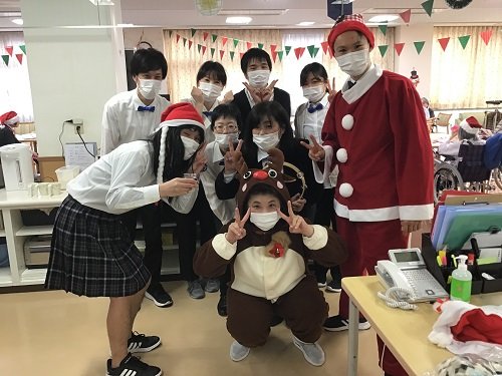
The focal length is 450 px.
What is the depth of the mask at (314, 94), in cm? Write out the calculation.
Edges: (303, 93), (325, 93)
True size ≈ 14.5 cm
Size in pixels = 325 − 303 = 22 px
Depth = focal length × true size ÷ size in pixels = 450 × 14.5 ÷ 22 = 296.6 cm
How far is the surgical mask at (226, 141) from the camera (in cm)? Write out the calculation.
Edges: (213, 140), (238, 138)
True size ≈ 14.1 cm
Size in pixels = √((238 − 213)² + (140 − 138)²) = 25 px
Depth = focal length × true size ÷ size in pixels = 450 × 14.1 ÷ 25 = 253.8 cm
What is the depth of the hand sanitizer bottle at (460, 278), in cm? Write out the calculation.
Edges: (463, 255), (459, 300)
True size ≈ 14.8 cm
Size in pixels = √((463 − 459)² + (300 − 255)²) = 45 px
Depth = focal length × true size ÷ size in pixels = 450 × 14.8 ÷ 45 = 148.0 cm
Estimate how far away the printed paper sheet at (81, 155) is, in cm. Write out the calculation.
Edges: (64, 156), (97, 156)
True size ≈ 25.2 cm
Size in pixels = 97 − 64 = 33 px
Depth = focal length × true size ÷ size in pixels = 450 × 25.2 ÷ 33 = 343.6 cm
